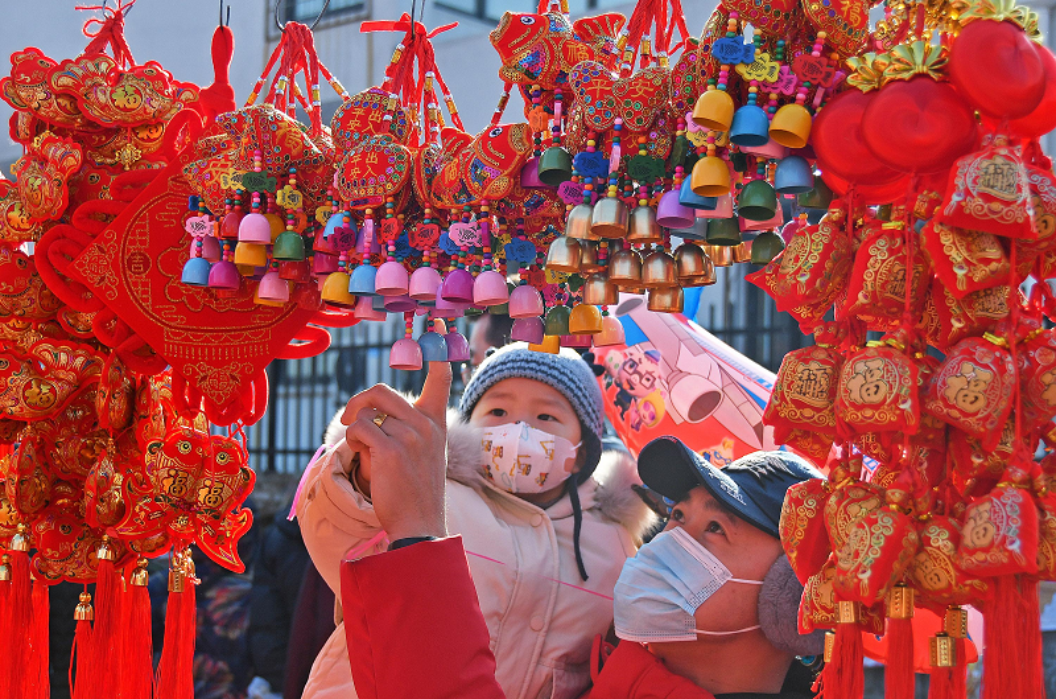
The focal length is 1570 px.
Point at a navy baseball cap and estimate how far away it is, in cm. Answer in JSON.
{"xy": [727, 482], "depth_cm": 185.8}
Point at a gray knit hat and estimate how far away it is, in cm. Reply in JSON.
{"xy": [551, 375], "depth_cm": 200.3}
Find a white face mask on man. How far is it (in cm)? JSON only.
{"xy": [669, 589], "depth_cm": 181.6}
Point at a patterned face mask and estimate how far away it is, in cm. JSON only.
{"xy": [526, 457], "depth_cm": 195.7}
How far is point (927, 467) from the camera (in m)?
1.309
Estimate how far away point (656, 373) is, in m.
2.206
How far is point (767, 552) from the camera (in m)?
1.838
